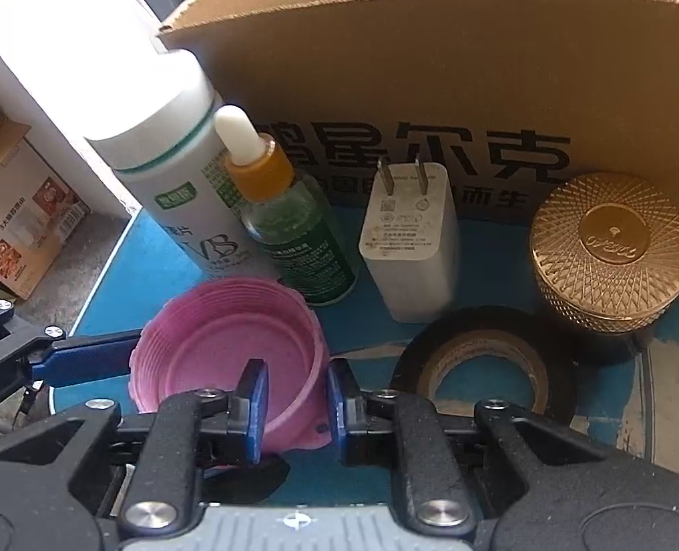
(1) how far between point x=415, y=51 and point x=197, y=143
Measure in mm. Answer in JSON.
Solution: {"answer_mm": 78}
(2) Work out how far point x=197, y=143 is from the camera's viewpoint. Measure in mm. Answer in JSON.
Solution: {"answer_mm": 161}
(3) Distance from point x=515, y=197 to point x=101, y=212 (mm)? Answer in JSON.
Solution: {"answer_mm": 1093}
(4) Check whether point x=140, y=161 lies at a greater depth than point x=101, y=212. Answer in JSON.
Solution: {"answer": false}
(5) How far away does point x=43, y=121 sit from the point where this was shot (mm)? Answer in JSON.
Solution: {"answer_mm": 782}
(6) Judge whether point x=183, y=414 lies more than 200mm away from the camera. Answer in JSON.
Solution: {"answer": false}
(7) Tell me which of point x=415, y=51 and point x=515, y=197 is more distant from the lens. Answer in JSON.
Solution: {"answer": "point x=515, y=197"}
